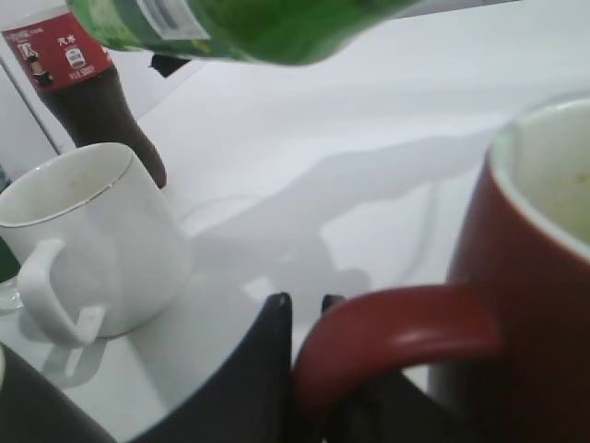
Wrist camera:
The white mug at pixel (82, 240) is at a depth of 234 mm.
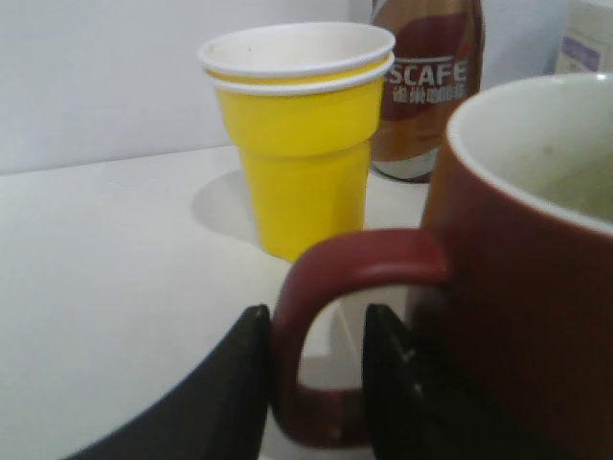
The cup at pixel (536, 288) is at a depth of 68 mm.
